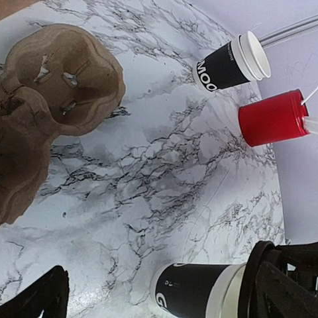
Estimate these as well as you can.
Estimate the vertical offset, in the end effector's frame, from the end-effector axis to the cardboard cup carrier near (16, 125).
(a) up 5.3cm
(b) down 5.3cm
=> a
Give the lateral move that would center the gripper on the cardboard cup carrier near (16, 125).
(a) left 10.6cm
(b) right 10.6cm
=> a
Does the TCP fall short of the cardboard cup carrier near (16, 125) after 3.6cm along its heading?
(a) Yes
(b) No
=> a
